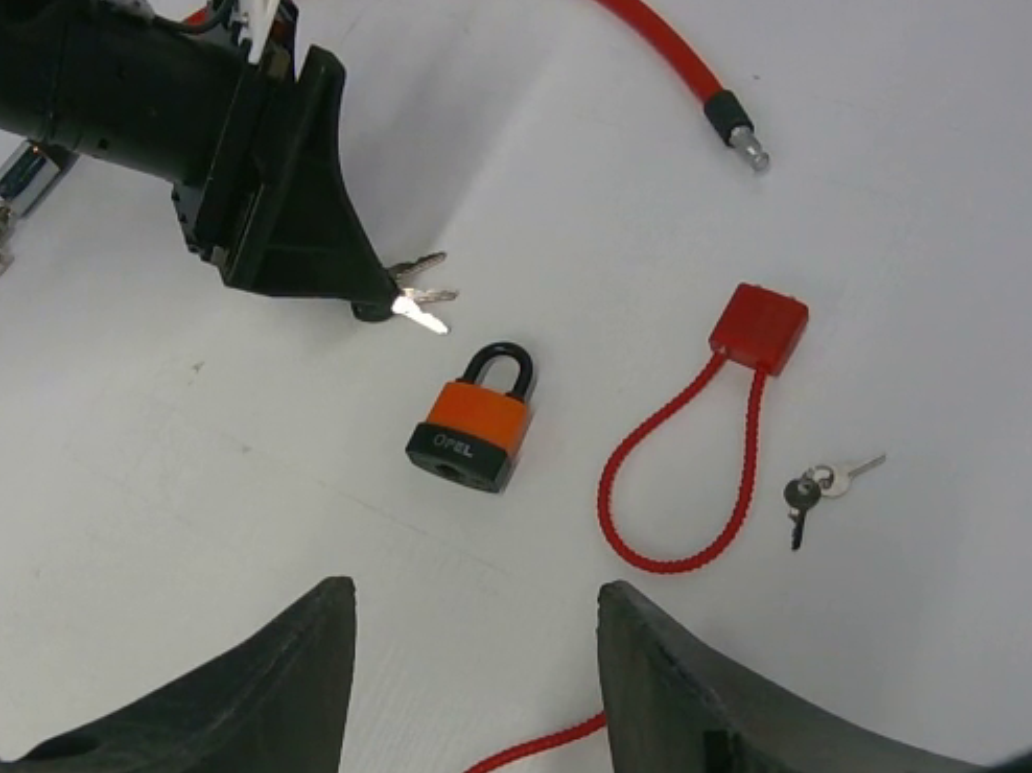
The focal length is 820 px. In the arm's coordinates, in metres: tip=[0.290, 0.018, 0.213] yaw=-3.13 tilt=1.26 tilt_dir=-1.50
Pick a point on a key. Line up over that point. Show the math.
Key: at (803, 489)
Spot straight below the gripper: (580, 722)
Error right in the picture ≈ 0.099 m
Error up in the picture ≈ 0.093 m
Picture right, in the arm's axes = (cos(yaw), sin(yaw)) = (cos(-3.13), sin(-3.13)) = (-1.000, -0.012)
Picture up, in the arm's axes = (-sin(yaw), cos(yaw)) = (0.012, -1.000)
Move = error right · picture right + error up · picture up = 0.099 · (-1.000, -0.012) + 0.093 · (0.012, -1.000) = (-0.098, -0.094) m
Target = tip + move = (0.290, 0.018) + (-0.098, -0.094) = (0.192, -0.076) m
Distance to move = √((-0.098)² + (-0.094)²) = 0.136 m
Already lined up (within 0.02 m)? 0.136 ≥ 0.02, so no
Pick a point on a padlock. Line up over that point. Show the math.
Padlock: at (468, 437)
Spot straight below the gripper: (580, 722)
Error right in the picture ≈ -0.042 m
Error up in the picture ≈ 0.121 m
Picture right, in the arm's axes = (cos(yaw), sin(yaw)) = (cos(-3.13), sin(-3.13)) = (-1.000, -0.012)
Picture up, in the arm's axes = (-sin(yaw), cos(yaw)) = (0.012, -1.000)
Move = error right · picture right + error up · picture up = -0.042 · (-1.000, -0.012) + 0.121 · (0.012, -1.000) = (0.043, -0.120) m
Target = tip + move = (0.290, 0.018) + (0.043, -0.120) = (0.333, -0.102) m
Distance to move = √(0.043² + (-0.120)²) = 0.127 m
Already lined up (within 0.02 m)? 0.127 ≥ 0.02, so no
